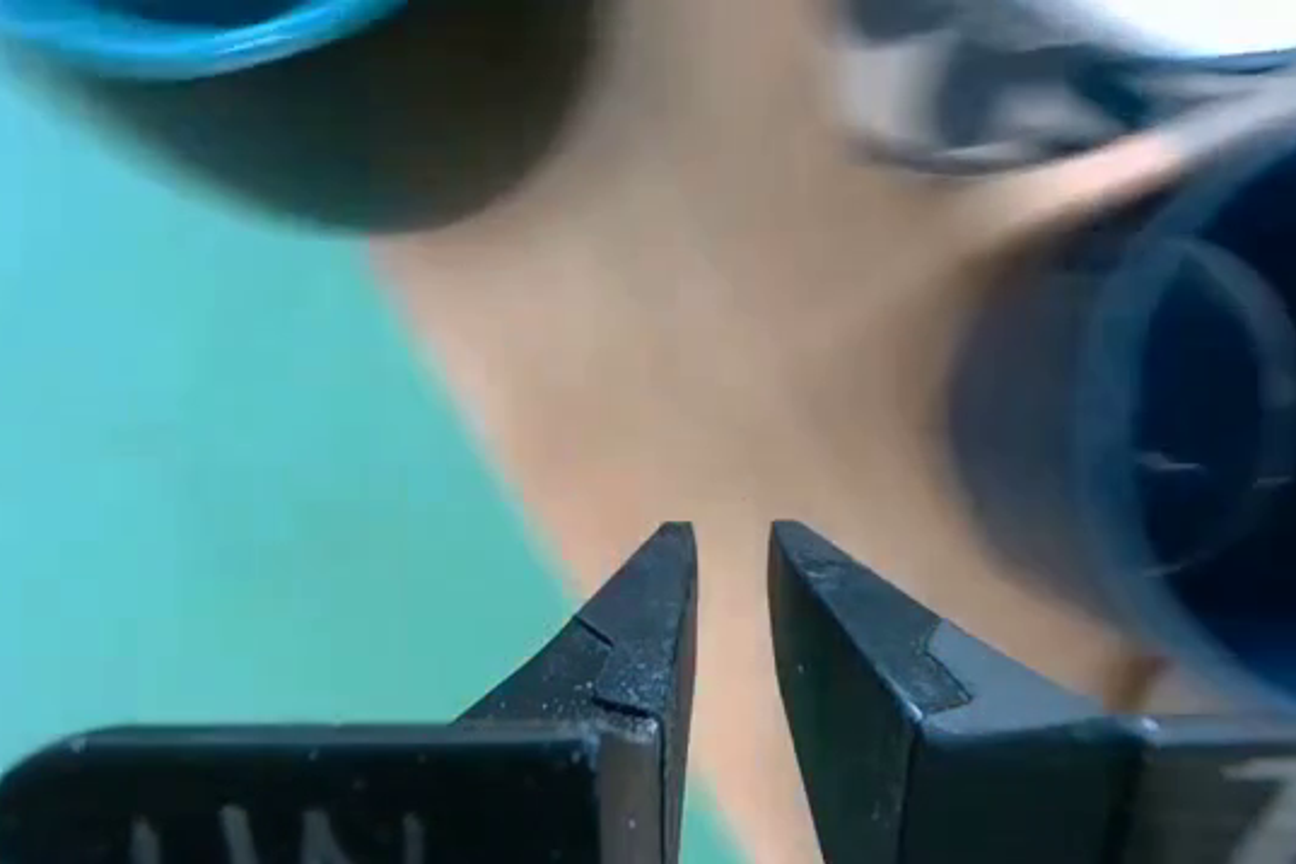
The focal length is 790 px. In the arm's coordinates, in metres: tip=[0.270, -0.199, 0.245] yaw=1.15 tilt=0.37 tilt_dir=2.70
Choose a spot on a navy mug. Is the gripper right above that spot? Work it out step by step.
Navy mug: at (1258, 435)
Going straight down, the gripper lands at: (716, 510)
Offset right in the image ~ 0.153 m
Offset up in the image ~ 0.020 m
Image right, in the arm's axes = (cos(yaw), sin(yaw)) = (cos(1.15), sin(1.15)) = (0.408, 0.913)
Image up, in the arm's axes = (-sin(yaw), cos(yaw)) = (-0.913, 0.408)
Move = offset right * image right + offset up * image up = 0.153 * (0.408, 0.913) + 0.020 * (-0.913, 0.408) = (0.044, 0.148) m
Target = tip + move = (0.270, -0.199) + (0.044, 0.148) = (0.314, -0.051) m
Length of the move = sqrt(0.044**2 + 0.148**2) = 0.154 m
Lined up (within 0.02 m)? 0.154 >= 0.02, so no
